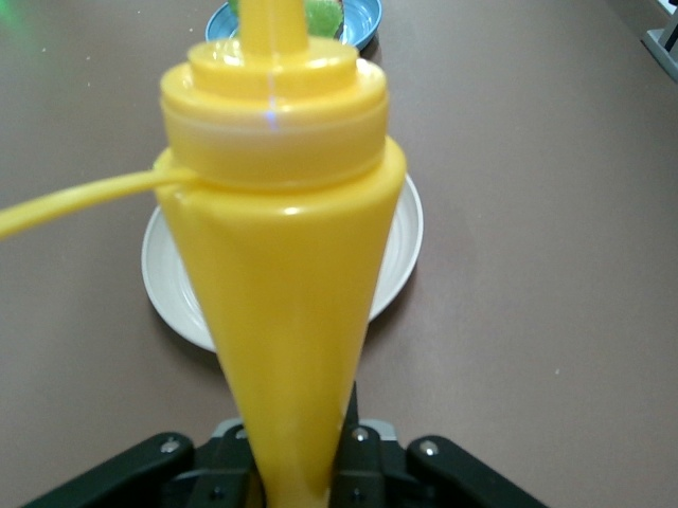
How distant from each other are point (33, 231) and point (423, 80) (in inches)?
14.81

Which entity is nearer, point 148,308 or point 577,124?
point 148,308

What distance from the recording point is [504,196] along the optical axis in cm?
31.3

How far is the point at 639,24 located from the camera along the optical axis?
0.436 meters

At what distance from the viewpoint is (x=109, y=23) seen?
1.782 ft

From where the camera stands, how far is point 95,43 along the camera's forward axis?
0.514 meters

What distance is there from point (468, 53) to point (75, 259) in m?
0.419

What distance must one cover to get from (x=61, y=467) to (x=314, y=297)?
9.29 inches

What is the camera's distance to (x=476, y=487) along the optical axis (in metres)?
0.094

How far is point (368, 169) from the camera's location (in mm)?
84

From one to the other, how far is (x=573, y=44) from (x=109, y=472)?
52.0 centimetres

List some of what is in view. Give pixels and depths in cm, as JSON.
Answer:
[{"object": "blue plate", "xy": [366, 20], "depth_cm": 45.9}, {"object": "beige-white plate", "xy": [398, 255], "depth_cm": 26.7}, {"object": "yellow squeeze bottle", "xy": [281, 266], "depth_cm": 7.5}]

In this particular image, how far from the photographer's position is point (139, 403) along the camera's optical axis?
24.3 cm

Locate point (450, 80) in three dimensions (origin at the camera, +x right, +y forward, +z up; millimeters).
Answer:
(108, 406, 174)

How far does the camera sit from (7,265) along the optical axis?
0.315 metres

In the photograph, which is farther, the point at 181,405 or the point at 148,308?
the point at 148,308

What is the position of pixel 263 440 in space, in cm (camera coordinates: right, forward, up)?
(-2.0, 10.2, -4.6)

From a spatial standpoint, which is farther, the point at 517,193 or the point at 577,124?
the point at 577,124
